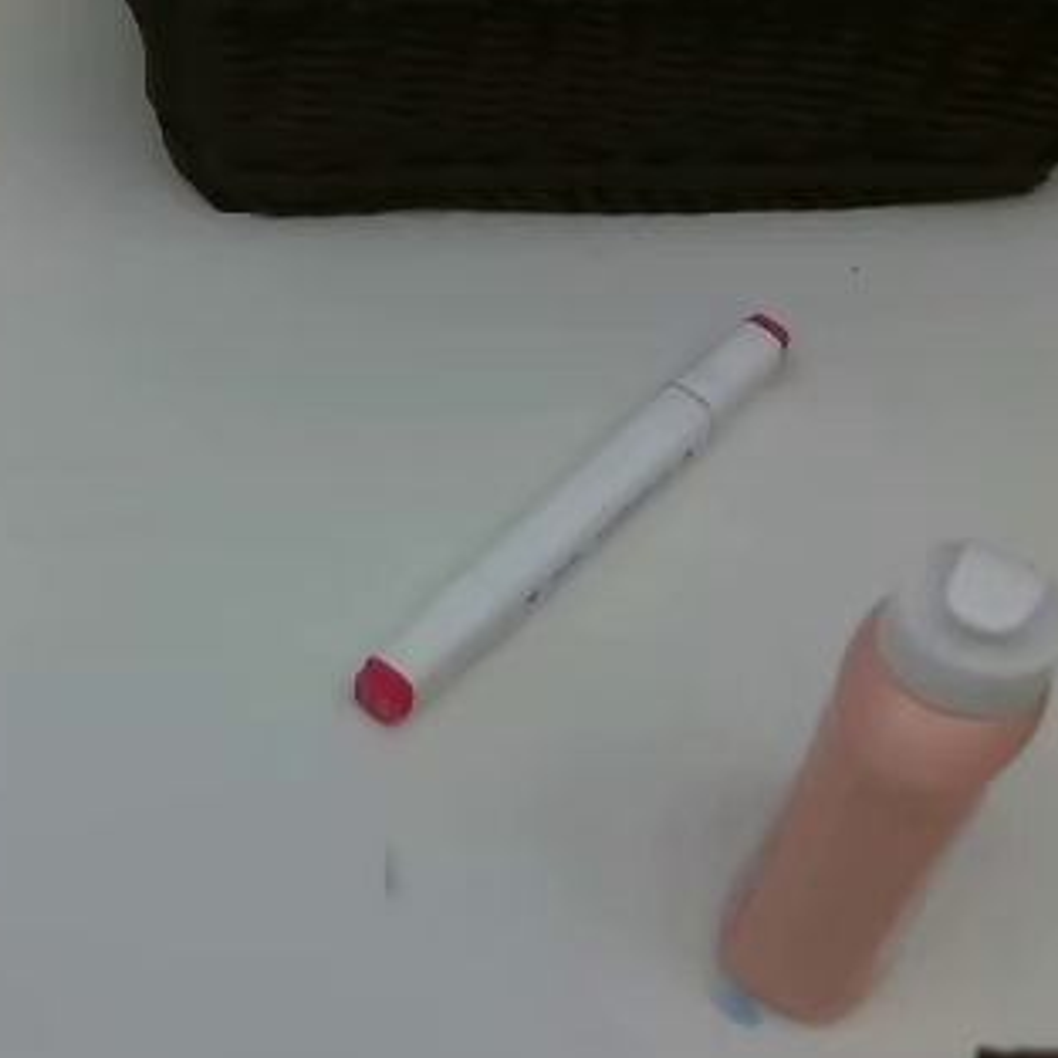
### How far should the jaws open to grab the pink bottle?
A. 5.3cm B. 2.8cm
B

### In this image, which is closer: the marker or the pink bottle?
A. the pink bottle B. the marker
A

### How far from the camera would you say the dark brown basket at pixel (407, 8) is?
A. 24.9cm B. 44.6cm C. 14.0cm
B

